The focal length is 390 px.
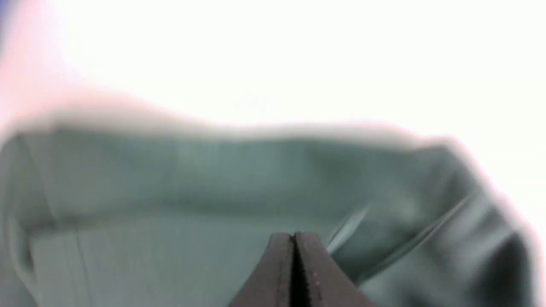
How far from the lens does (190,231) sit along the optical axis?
25.0 centimetres

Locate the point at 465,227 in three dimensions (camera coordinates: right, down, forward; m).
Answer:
(0.100, 0.036, 0.212)

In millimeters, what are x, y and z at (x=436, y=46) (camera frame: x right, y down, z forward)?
(98, -72, 246)

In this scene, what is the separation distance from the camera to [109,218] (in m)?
0.268

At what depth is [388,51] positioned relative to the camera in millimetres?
253

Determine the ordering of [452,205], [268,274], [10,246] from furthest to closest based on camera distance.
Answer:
1. [10,246]
2. [452,205]
3. [268,274]

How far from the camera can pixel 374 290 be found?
0.700 ft

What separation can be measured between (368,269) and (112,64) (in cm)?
24.6

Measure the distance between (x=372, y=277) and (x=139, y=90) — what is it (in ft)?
0.699

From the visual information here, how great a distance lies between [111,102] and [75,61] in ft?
0.187

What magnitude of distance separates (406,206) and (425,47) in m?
0.103

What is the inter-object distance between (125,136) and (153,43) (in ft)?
0.255

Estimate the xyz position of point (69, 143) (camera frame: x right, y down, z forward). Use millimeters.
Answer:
(-161, -13, 295)

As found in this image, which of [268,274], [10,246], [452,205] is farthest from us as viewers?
[10,246]

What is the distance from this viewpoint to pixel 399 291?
0.210 meters

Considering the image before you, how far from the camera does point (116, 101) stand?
0.976 ft

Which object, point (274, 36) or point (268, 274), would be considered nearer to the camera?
point (268, 274)

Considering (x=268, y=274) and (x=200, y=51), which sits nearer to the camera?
(x=268, y=274)

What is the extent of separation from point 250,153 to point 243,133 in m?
0.016

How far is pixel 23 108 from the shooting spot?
0.319 metres

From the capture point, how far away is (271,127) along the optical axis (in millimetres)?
260

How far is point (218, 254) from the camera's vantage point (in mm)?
240
